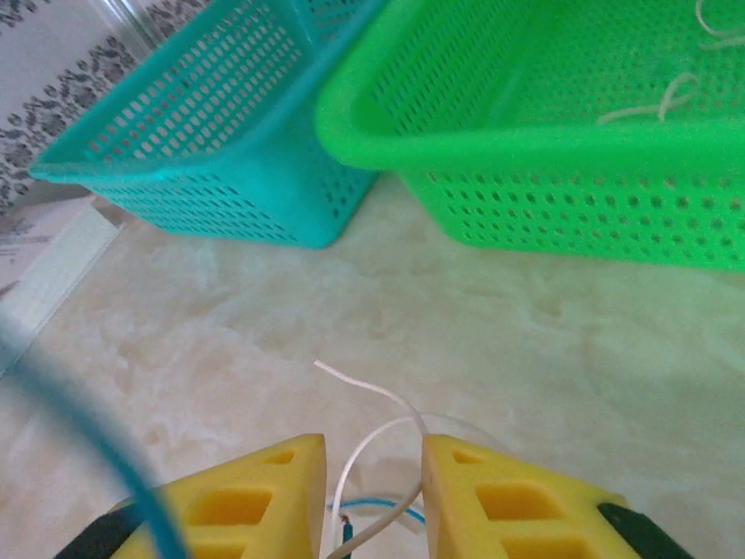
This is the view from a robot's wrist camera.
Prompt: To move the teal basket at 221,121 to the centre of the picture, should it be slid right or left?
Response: right

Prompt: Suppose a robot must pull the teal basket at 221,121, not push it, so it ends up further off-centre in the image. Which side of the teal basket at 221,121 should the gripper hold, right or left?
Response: left

